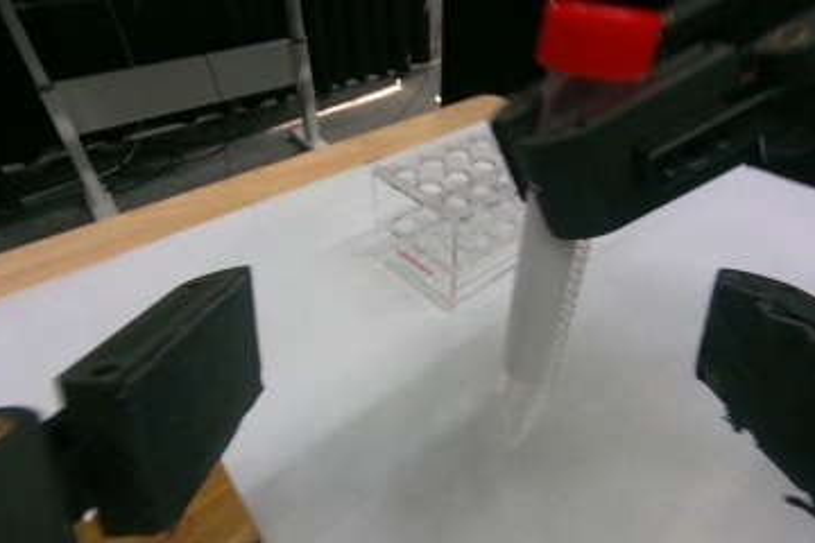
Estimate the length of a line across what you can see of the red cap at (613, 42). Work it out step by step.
Real span: about 2.1 cm
Edges: (539, 33), (655, 48)
Span in pixels = sqrt((655 - 539)^2 + (48 - 33)^2) = 117 px
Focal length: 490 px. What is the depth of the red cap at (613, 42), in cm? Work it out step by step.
Distance = focal length * real span / span in pixels = 490 * 2.1 / 117 = 8.8 cm
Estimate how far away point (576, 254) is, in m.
0.112
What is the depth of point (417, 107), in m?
2.246
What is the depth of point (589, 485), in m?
0.232
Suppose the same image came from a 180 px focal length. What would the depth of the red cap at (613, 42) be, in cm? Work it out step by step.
Distance = focal length * real span / span in pixels = 180 * 2.1 / 117 = 3.2 cm
